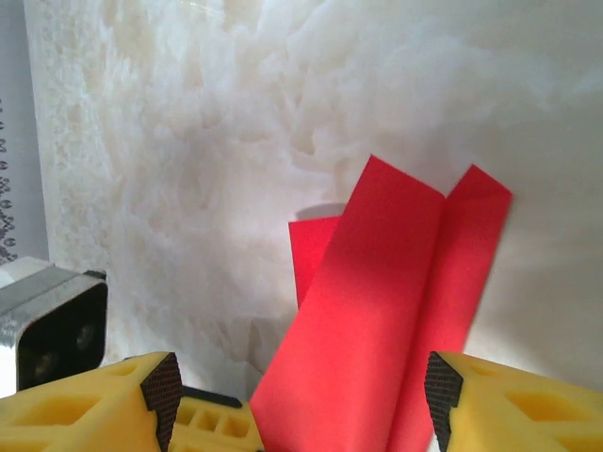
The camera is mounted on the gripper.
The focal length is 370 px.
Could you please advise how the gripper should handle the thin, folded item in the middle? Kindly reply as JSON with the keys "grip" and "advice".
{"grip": "gentle", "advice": "Please pinch it lightly by an edge or fold and lift slowly, so that it doesn't crumple or tear."}
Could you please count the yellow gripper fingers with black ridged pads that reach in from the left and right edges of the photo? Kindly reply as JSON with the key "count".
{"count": 2}
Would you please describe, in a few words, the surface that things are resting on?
A cream, marble-patterned surface
Which object, point column 499, row 67 or point column 358, row 325, has more distance to the camera?
point column 358, row 325
